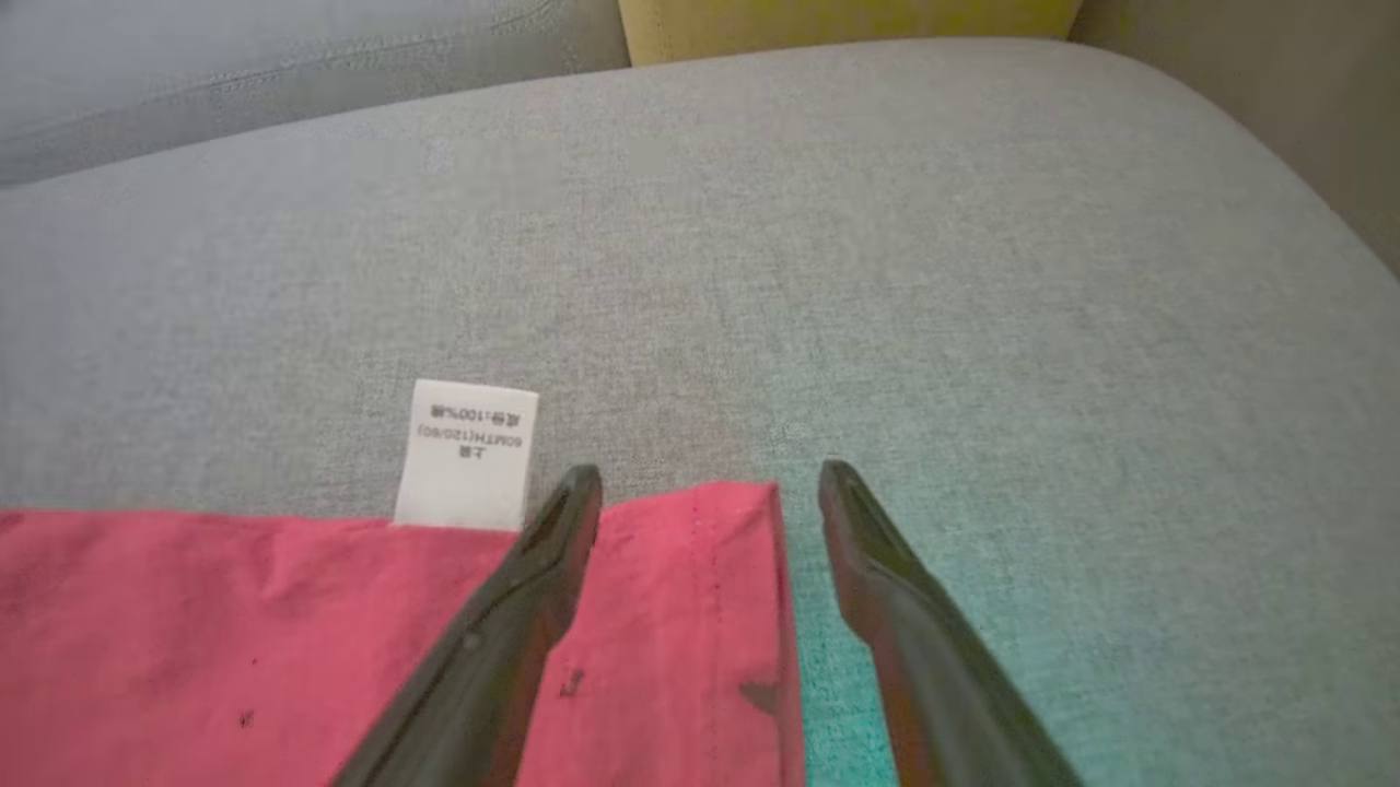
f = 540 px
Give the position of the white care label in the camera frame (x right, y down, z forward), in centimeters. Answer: (-5.2, 1.0, 11.9)
